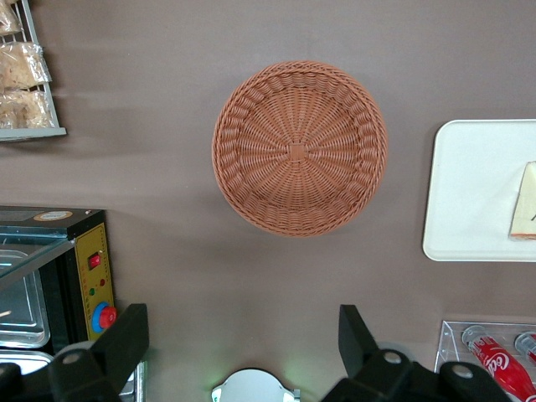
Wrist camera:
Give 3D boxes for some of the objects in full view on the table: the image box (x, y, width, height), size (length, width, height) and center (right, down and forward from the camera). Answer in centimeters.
- round wicker basket: [213, 61, 174, 176], [28.4, 27.9, 5.9], [5.3, -8.4, 57.0] cm

